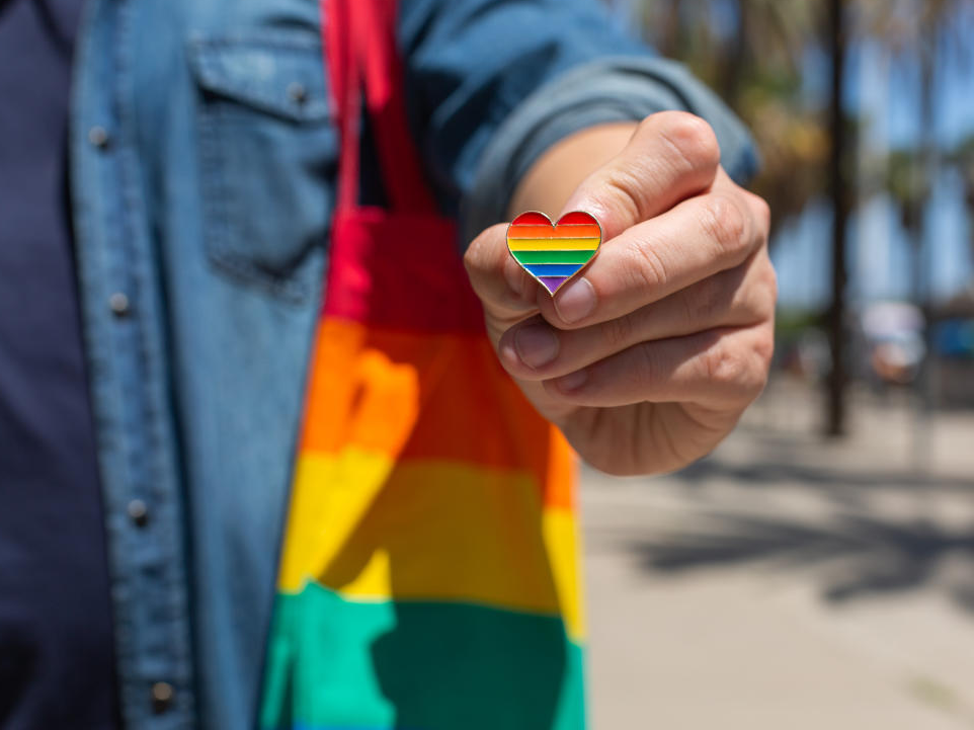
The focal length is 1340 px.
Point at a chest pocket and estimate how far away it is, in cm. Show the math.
Location: (264, 159)
Edges: (255, 35), (276, 296)
Span in pixels = sqrt((276 - 255)^2 + (296 - 35)^2) = 262 px
Actual span ≈ 14.5 cm
Distance from the camera = focal length * actual span / span in pixels = 1340 * 14.5 / 262 = 74.2 cm
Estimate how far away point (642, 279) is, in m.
0.54
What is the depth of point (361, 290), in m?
0.73
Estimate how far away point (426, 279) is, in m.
0.73
